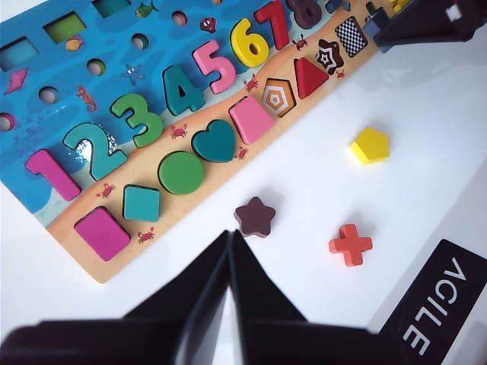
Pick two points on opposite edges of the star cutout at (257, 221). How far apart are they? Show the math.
Physical size ≈ 2.9 cm
Edge pixels: (246, 204), (267, 235)
Size in the image = √((267 − 246)² + (235 − 204)²) = 37 px
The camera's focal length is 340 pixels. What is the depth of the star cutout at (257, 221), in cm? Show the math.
Depth = focal length × physical size ÷ size in the image = 340 × 2.9 ÷ 37 = 26.6 cm
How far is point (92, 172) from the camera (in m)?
0.239
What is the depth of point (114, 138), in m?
0.247
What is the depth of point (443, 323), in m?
0.286
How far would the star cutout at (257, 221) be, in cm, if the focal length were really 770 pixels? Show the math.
Depth = focal length × physical size ÷ size in the image = 770 × 2.9 ÷ 37 = 60.4 cm
